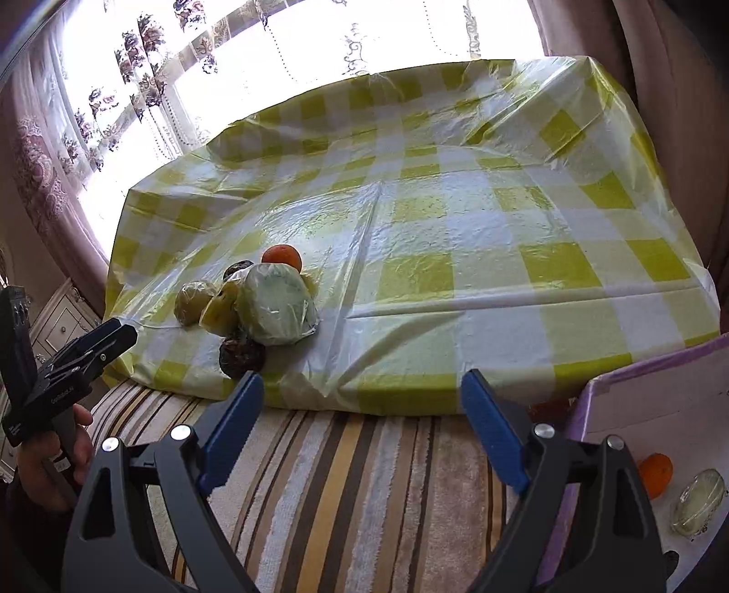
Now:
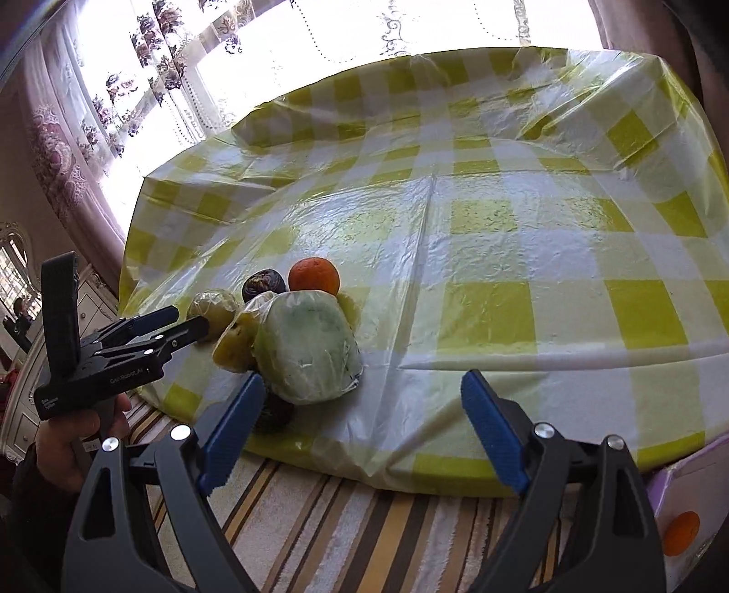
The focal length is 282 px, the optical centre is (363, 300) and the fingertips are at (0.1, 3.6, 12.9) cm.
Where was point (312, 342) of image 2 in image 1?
[279, 297]
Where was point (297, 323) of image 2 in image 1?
[268, 283]
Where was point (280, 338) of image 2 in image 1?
[256, 292]
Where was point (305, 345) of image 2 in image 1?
[274, 298]
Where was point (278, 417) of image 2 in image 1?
[254, 362]
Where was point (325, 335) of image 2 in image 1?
[289, 294]
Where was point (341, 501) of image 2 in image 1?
[305, 428]
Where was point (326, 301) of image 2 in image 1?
[290, 271]
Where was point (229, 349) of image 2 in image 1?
[215, 311]
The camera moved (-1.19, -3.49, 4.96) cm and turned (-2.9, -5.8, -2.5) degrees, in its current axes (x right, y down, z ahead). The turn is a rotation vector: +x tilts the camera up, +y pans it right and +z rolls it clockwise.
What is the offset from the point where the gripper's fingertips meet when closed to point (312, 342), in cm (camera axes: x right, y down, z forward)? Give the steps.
Same point in image 1: (279, 297)
Lens distortion: small
With the camera's turn undone = (279, 297) rotated by (2.9, 5.8, 2.5) degrees = (310, 280)
Disparity in y = 280 - 342 = -62 px
Pixels from centre = 280 - 300 = -20 px
Depth = (focal length × move down - pixels from centre × move ahead) / disparity = (282 × (-3.49) - (-20) × 4.96) / (-62) = (-984.18 - (-99.2)) / (-62) = -884.98 / (-62) = 14.3 cm
Right of the camera = (x - centre x) × depth / focal length = (312 - 363) × 14.3 / 282 = -2.6 cm
Down from the camera = (y - centre y) × depth / focal length = (342 - 300) × 14.3 / 282 = 2.1 cm
From the fingertips = (right, down, depth) - fingertips = (-2.6, 2.1, 14.3) - (0.1, 3.6, 12.9) = (-2.7, -1.5, 1.4) cm
Between the fingers? no
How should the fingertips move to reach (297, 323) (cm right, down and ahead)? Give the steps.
Same point in image 1: (268, 283)
Lens distortion: small
With the camera's turn undone = (268, 283) rotated by (2.9, 5.8, 2.5) degrees = (300, 266)
Disparity in y = 266 - 323 = -57 px
Pixels from centre = 266 - 300 = -34 px
Depth = (focal length × move down - pixels from centre × move ahead) / disparity = (282 × (-3.49) - (-34) × 4.96) / (-57) = (-984.18 - (-168.64)) / (-57) = -815.54 / (-57) = 14.3 cm
Right of the camera = (x - centre x) × depth / focal length = (297 - 363) × 14.3 / 282 = -3.3 cm
Down from the camera = (y - centre y) × depth / focal length = (323 - 300) × 14.3 / 282 = 1.2 cm
From the fingertips = (right, down, depth) - fingertips = (-3.3, 1.2, 14.3) - (0.1, 3.6, 12.9) = (-3.4, -2.4, 1.4) cm
Between the fingers? no
